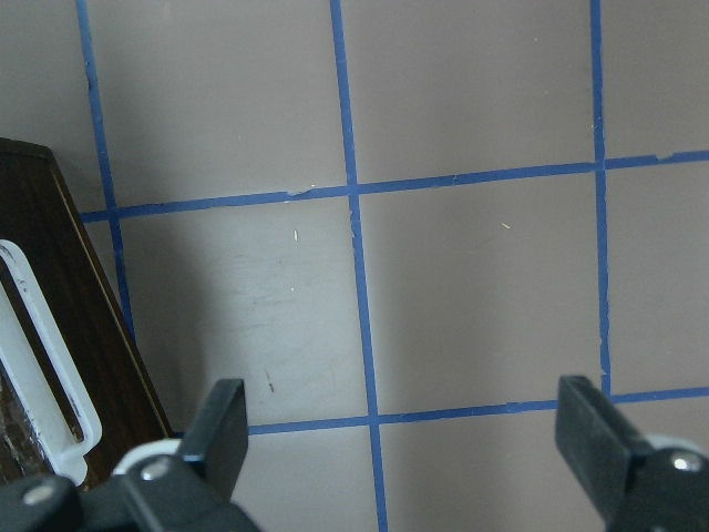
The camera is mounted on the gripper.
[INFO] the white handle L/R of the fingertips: left
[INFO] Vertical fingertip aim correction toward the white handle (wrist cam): down
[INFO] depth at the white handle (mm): 358
